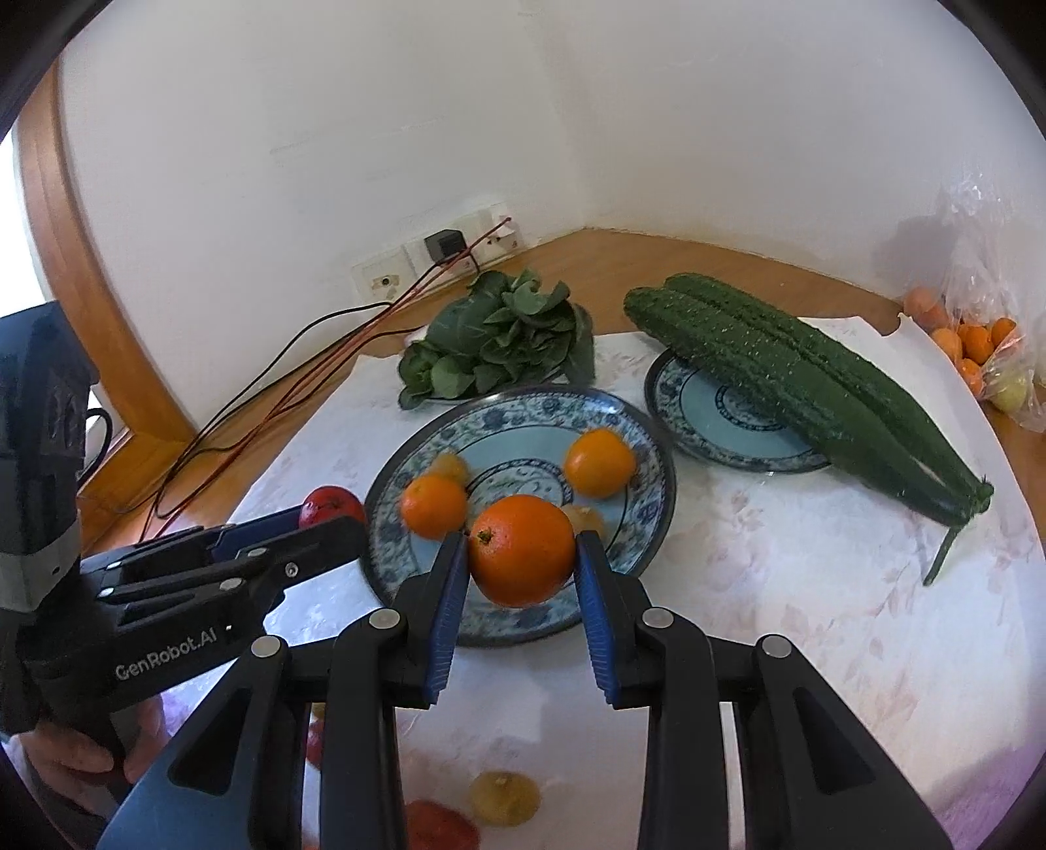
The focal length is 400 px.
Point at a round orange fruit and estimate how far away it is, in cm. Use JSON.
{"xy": [601, 461], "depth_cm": 18.7}
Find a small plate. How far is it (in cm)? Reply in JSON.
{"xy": [713, 423], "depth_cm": 22.2}
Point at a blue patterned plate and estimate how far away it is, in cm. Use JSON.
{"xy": [514, 438], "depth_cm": 25.7}
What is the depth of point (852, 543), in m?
0.140
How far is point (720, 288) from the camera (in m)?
0.255
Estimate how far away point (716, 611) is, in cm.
14.6
